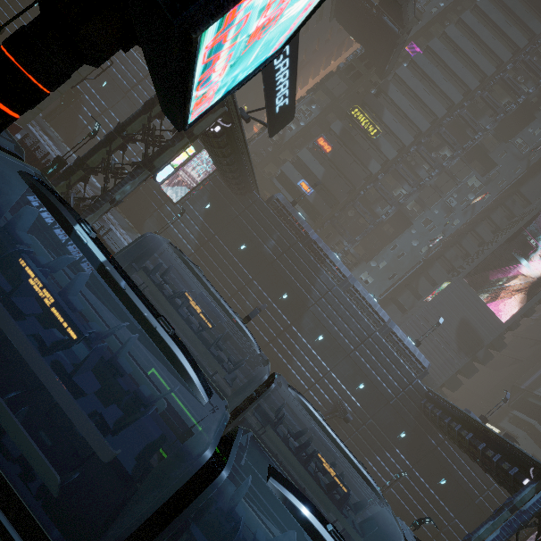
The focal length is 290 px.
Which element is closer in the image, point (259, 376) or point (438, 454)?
point (259, 376)

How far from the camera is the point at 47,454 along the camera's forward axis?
6258mm

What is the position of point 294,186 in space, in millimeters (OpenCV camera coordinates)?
(3325, -11700, 39747)

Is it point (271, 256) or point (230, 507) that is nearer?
point (230, 507)

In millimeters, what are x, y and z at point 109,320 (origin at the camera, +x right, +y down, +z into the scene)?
(-6517, 2045, 11700)

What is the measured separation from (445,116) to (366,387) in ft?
133

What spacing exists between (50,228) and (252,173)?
15.4 meters

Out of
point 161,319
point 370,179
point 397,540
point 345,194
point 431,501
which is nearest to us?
point 161,319

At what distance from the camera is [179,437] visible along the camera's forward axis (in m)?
11.3

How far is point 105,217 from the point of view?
25.1 meters

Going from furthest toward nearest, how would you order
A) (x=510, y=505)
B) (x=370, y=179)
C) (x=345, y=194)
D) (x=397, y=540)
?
(x=370, y=179), (x=345, y=194), (x=510, y=505), (x=397, y=540)

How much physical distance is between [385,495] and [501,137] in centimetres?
5260

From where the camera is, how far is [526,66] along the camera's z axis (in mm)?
40476

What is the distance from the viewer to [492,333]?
1496 inches

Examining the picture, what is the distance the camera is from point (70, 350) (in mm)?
6472

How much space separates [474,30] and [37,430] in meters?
60.1

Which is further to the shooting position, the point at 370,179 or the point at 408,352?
the point at 370,179

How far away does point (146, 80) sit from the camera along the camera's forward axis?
31338mm

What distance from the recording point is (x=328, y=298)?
2852 cm

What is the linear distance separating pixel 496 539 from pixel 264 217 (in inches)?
1080

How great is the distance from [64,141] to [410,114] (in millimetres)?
42897

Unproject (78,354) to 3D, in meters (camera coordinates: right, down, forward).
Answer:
(-4.36, 1.91, 6.55)

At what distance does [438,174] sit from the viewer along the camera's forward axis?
136 ft
